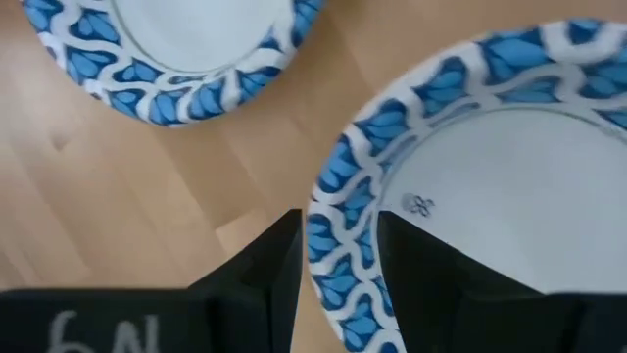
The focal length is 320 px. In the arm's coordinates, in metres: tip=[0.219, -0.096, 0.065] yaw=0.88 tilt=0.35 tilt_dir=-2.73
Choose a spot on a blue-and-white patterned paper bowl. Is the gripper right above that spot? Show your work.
Blue-and-white patterned paper bowl: pixel (167, 96)
Spot straight below the gripper: (364, 194)
Offset right in the picture ≈ -0.099 m
Offset up in the picture ≈ 0.046 m
Picture right, in the arm's axes = (cos(yaw), sin(yaw)) = (cos(0.88), sin(0.88)) = (0.637, 0.771)
Picture up, in the arm's axes = (-sin(yaw), cos(yaw)) = (-0.771, 0.637)
Move = offset right × picture right + offset up × picture up = -0.099 × (0.637, 0.771) + 0.046 × (-0.771, 0.637) = (-0.099, -0.047) m
Target = tip + move = (0.219, -0.096) + (-0.099, -0.047) = (0.120, -0.143) m
Distance to move = √((-0.099)² + (-0.047)²) = 0.110 m
Lined up (within 0.02 m)? 0.110 ≥ 0.02, so no
